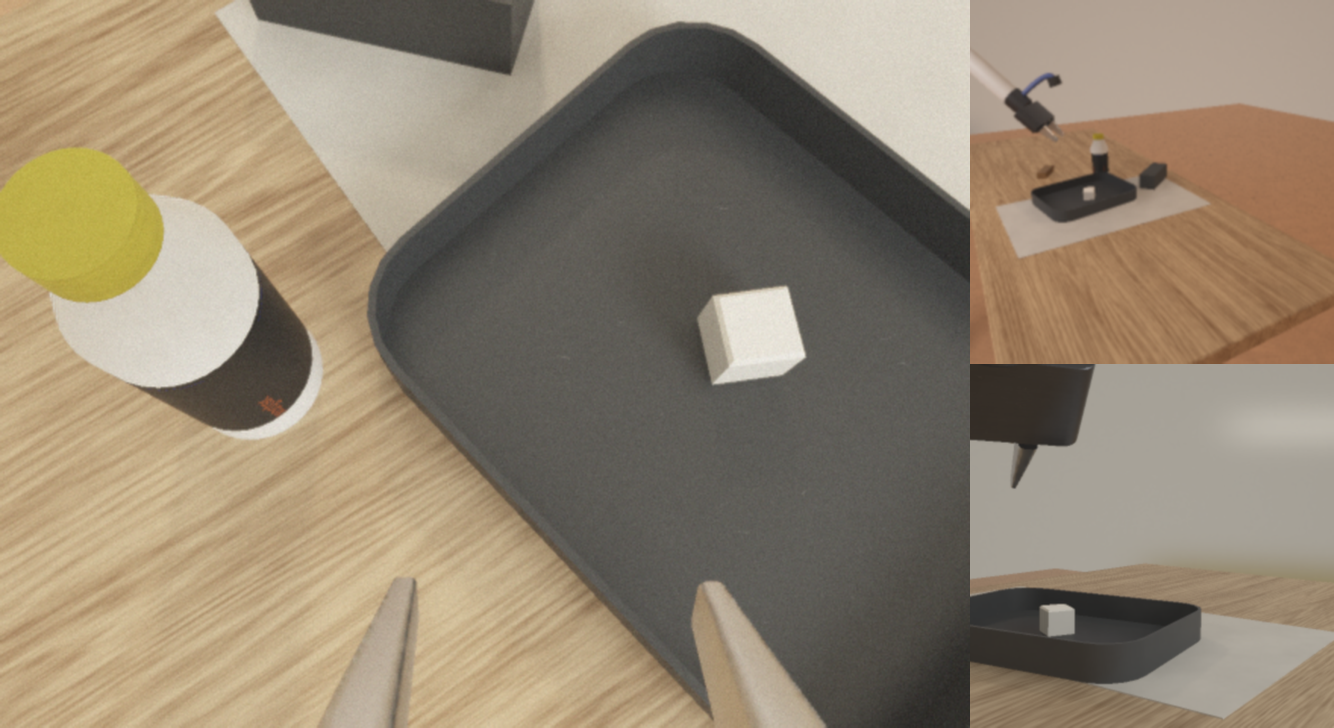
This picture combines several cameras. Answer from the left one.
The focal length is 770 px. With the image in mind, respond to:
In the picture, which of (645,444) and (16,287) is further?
(16,287)

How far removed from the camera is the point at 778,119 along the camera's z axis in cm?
29.1

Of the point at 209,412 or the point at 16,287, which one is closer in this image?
the point at 209,412

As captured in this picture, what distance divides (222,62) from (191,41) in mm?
17

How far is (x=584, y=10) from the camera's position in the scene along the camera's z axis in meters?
0.315

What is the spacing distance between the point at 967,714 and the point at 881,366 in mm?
110

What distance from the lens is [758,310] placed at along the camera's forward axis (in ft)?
0.814

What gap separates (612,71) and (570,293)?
0.083 meters

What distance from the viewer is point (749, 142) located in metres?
0.292

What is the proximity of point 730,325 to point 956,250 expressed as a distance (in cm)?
9.3

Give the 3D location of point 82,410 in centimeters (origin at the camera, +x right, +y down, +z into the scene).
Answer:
(-14.4, 1.7, 27.5)

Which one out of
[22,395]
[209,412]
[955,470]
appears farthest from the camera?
[22,395]

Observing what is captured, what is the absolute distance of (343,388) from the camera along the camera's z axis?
27.4 cm

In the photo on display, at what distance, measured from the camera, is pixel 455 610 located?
9.94 inches

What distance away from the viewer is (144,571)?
25.9 centimetres

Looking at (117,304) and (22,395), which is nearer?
(117,304)

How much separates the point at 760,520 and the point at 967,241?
0.119 metres

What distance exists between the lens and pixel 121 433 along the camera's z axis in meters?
0.272

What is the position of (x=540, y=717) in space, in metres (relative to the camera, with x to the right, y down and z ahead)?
(0.018, 0.112, 0.243)

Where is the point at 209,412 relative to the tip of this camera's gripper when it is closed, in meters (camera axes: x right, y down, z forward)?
(-0.093, -0.023, 0.107)

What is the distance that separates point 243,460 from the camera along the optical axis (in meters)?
0.268

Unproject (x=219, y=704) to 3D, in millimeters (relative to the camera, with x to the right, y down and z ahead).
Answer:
(-86, 109, 247)

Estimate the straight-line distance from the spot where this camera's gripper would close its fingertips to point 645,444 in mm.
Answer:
148

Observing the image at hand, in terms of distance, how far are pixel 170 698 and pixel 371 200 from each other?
0.186m

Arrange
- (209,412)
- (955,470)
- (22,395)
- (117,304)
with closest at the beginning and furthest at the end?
(117,304), (209,412), (955,470), (22,395)

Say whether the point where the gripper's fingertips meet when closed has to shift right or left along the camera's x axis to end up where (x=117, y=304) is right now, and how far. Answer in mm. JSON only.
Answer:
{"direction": "left", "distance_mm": 93}
